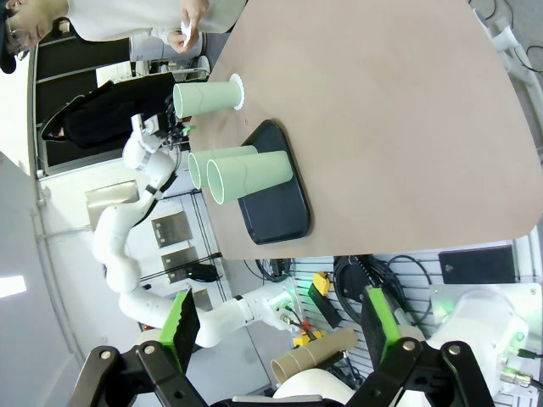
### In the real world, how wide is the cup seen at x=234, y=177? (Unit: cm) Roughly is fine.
roughly 7cm

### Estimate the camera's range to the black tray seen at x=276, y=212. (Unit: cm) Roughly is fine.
The black tray seen at x=276, y=212 sits about 73cm away.

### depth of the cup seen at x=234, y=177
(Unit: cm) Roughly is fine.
Its depth is about 55cm.

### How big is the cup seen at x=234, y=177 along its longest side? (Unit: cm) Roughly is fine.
It measures roughly 17cm.

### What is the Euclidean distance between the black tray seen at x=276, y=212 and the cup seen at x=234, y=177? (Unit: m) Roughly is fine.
About 0.21m, straight-line.

